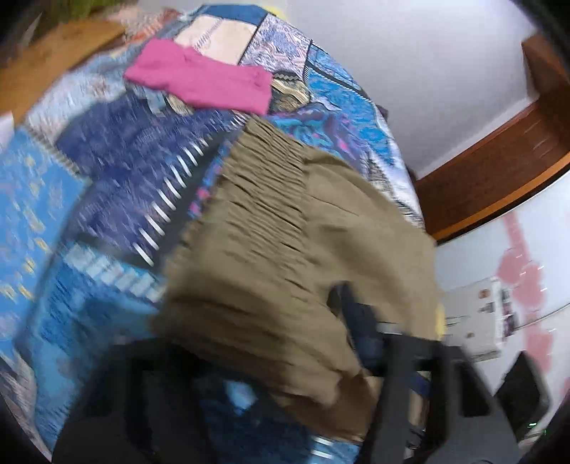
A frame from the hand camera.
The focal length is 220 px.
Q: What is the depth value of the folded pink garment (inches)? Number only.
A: 11.4
